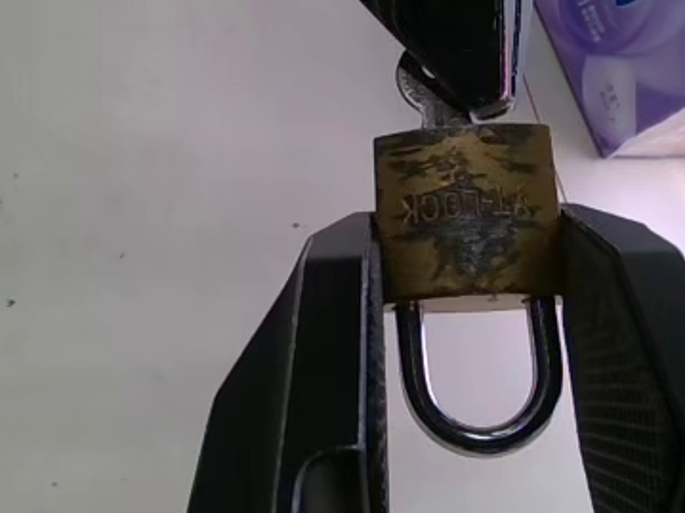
measured depth of the tiny silvery key seen at (422, 90) ... 11.5 cm
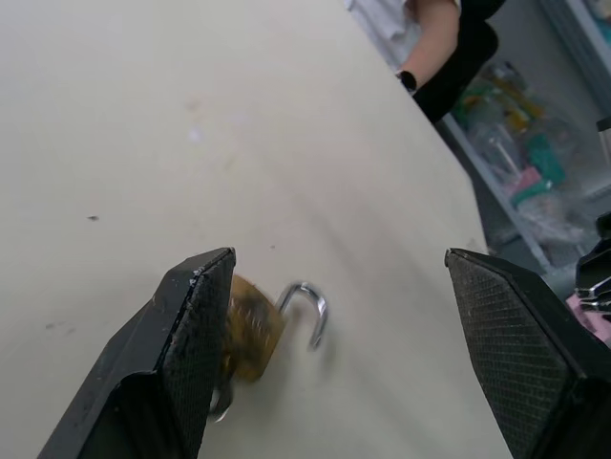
measured depth of the padlock seen at (252, 331) ... 10.7 cm
